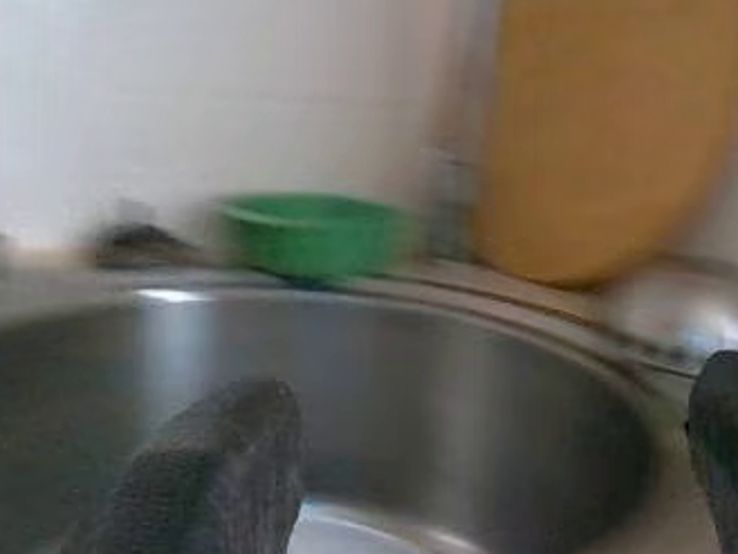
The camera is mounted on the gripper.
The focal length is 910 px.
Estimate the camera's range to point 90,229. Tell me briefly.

Roughly 65.1 cm.

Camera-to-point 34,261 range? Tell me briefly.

Its depth is about 61.0 cm.

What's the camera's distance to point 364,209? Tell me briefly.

It's roughly 74.1 cm from the lens.

